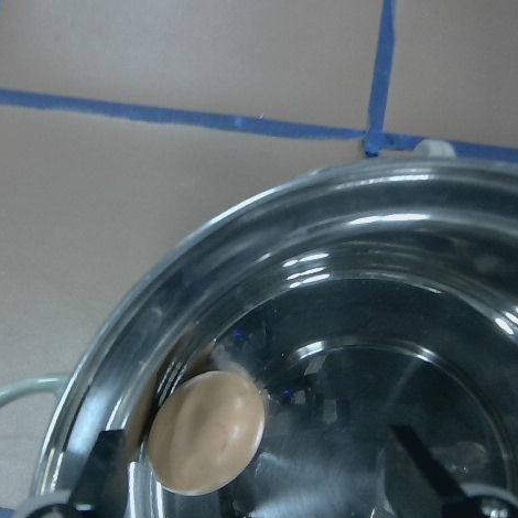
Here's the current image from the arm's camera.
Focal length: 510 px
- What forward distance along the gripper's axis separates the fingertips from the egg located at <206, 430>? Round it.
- 4 centimetres.
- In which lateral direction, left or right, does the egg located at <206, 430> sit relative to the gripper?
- Left.
